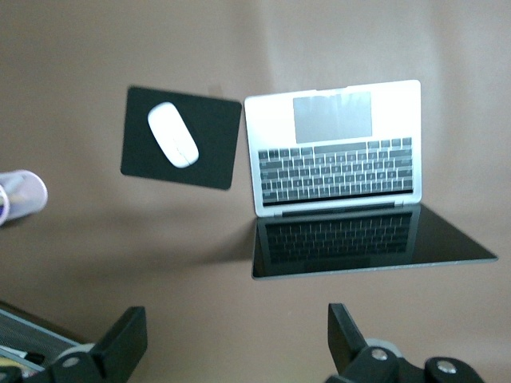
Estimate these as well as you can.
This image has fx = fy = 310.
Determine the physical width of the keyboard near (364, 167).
approx. 3.8 in
